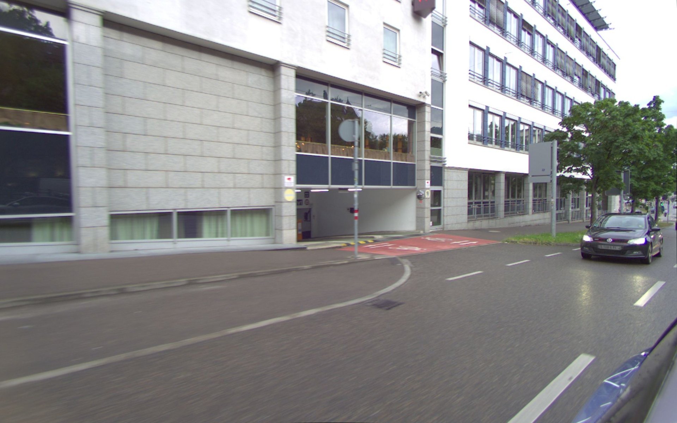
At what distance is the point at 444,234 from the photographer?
1667 cm

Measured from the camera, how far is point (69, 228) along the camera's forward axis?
8892 mm

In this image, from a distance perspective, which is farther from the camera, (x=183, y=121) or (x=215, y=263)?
(x=183, y=121)

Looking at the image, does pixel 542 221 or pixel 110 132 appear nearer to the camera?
pixel 110 132

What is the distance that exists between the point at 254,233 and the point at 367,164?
5.98 metres

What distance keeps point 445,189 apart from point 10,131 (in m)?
17.2

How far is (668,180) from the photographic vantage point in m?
35.0

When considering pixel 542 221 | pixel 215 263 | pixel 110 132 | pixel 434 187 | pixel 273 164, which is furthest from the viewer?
pixel 542 221

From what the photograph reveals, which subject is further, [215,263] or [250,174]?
[250,174]

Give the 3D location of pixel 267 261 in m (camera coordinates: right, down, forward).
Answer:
(-1.55, 1.22, 8.20)

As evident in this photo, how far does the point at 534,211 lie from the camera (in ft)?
92.1

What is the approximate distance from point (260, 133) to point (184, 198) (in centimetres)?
332

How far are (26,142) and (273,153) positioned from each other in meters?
6.53

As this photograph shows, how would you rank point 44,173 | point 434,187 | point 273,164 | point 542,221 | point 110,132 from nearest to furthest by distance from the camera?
point 44,173 → point 110,132 → point 273,164 → point 434,187 → point 542,221

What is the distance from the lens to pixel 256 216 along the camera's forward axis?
12453 mm

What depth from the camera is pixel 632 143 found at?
15.8m

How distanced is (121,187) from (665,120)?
33.5 meters

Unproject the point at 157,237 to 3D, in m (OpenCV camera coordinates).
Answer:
(-5.21, 0.85, 10.34)

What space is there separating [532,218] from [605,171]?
917cm

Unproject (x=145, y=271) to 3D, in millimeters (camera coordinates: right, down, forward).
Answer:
(-3589, 1178, 6667)

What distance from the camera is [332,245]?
12.4 m

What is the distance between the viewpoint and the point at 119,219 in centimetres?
968

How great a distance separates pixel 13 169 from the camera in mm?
7954
